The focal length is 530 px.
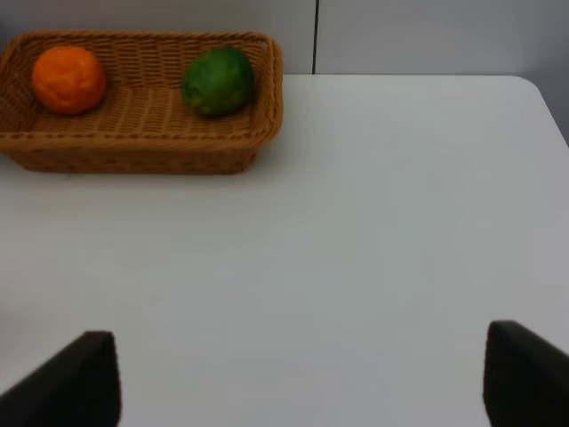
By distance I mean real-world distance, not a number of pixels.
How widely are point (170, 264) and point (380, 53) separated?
0.407m

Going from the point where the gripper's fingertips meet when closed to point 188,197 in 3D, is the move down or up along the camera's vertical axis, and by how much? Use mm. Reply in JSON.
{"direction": "up", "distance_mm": 51}

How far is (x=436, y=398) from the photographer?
39.9 cm

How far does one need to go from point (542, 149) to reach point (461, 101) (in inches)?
4.73

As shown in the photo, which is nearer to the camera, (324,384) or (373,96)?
(324,384)

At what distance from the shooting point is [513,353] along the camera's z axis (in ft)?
0.364

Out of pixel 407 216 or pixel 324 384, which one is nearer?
pixel 324 384

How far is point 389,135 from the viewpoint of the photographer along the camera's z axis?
631mm

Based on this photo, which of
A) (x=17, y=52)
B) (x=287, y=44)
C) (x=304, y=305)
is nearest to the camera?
(x=304, y=305)

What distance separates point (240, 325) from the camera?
0.444 metres

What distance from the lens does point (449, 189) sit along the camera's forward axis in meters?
0.565

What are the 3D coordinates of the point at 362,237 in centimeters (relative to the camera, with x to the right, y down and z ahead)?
(7.7, 2.0, 51.4)

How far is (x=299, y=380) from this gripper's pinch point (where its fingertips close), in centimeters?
30.4

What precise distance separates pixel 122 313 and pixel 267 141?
206 mm

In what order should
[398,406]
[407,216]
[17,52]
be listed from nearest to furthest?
[398,406] → [407,216] → [17,52]

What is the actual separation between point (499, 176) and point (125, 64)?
0.452m

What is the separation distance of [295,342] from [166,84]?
39.2cm

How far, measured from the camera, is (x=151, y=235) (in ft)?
1.688

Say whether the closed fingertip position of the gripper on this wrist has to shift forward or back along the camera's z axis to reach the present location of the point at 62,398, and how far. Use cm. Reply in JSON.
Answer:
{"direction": "back", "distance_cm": 2.0}

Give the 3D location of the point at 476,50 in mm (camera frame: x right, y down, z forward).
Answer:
(251, -216, 701)

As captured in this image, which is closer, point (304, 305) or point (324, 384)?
point (324, 384)

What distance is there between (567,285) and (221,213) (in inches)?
12.75

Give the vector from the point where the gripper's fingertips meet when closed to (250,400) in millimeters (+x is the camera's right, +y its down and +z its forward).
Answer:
(-28, 105, 278)

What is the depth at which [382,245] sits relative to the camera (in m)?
0.508

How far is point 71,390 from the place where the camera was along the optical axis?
0.338 feet

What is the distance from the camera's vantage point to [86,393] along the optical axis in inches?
4.31

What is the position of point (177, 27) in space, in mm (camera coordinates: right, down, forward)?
(-131, -237, 672)
